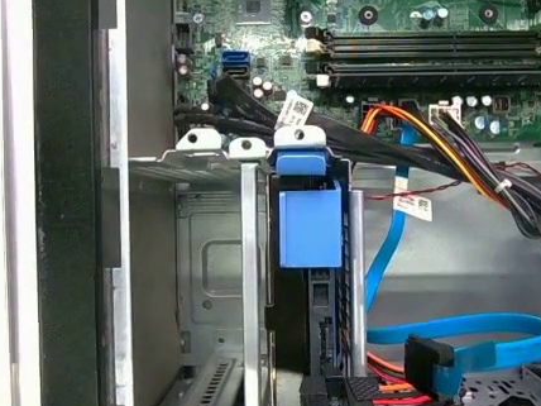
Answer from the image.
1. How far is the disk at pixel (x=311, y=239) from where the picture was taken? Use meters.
0.171m.
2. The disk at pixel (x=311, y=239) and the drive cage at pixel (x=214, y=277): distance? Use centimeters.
16.8cm.
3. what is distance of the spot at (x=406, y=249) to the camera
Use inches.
12.8in.
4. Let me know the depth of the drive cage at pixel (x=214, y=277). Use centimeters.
32.8cm.
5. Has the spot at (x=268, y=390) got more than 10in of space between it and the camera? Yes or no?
No.
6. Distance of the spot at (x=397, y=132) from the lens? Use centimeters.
29.2cm.
